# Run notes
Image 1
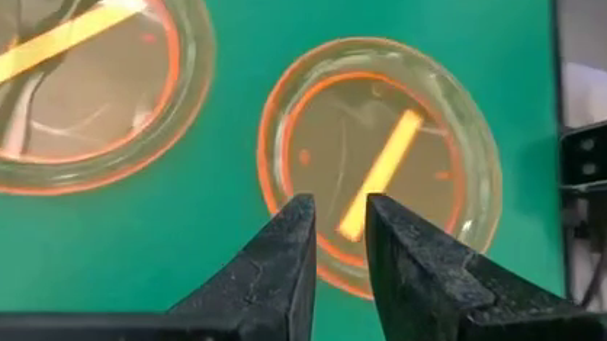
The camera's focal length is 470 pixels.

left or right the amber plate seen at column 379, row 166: right
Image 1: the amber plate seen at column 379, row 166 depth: 28.6 cm
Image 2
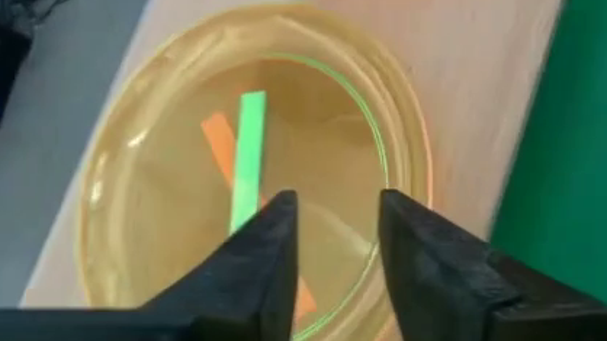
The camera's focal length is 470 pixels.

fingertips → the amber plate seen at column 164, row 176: 11.6 cm
